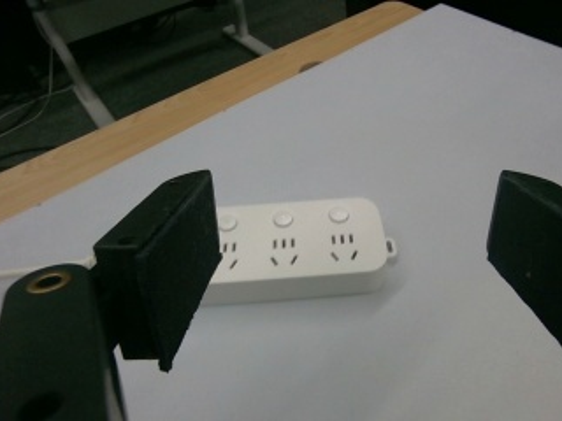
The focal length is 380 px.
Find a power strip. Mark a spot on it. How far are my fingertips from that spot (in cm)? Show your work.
Where the fingertips would meet: pixel (343, 194), depth: about 10.8 cm
Power strip: pixel (301, 248), depth: about 27.4 cm
Forward = object depth - fingertip depth = 27.4 - 10.8 = 16.6 cm
Right of the fingertips: about -2.3 cm
Down from the fingertips: about 3.1 cm
Distance = sqrt(forward^2 + right^2 + down^2) = sqrt(16.6^2 + (-2.3)^2 + 3.1^2) = 17.0 cm
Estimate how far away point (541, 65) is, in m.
0.481
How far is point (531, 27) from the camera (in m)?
0.751
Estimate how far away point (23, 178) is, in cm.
39.5
